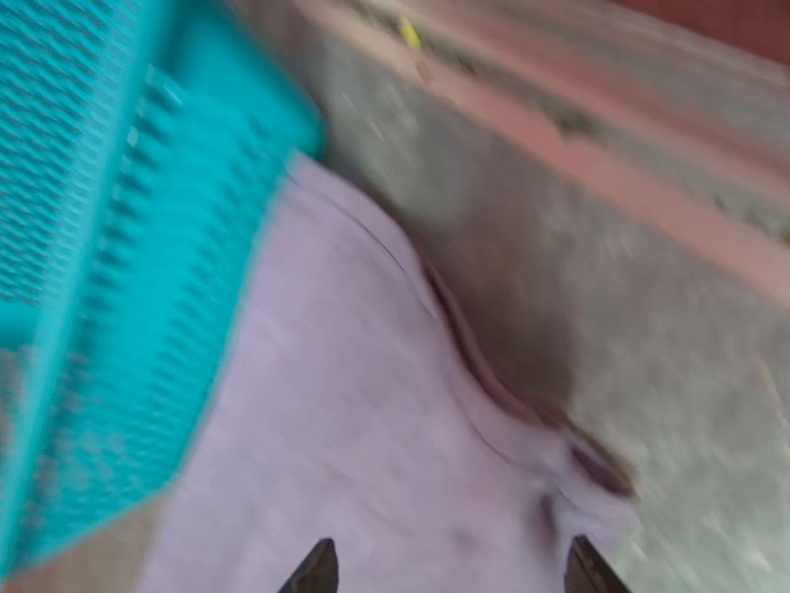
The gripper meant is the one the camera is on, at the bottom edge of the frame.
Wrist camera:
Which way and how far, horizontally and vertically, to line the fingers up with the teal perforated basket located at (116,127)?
11 cm to the left / 9 cm up
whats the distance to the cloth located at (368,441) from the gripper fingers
12 cm
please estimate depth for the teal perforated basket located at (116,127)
13 cm
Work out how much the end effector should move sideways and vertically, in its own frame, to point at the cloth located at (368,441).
4 cm to the left / 5 cm down
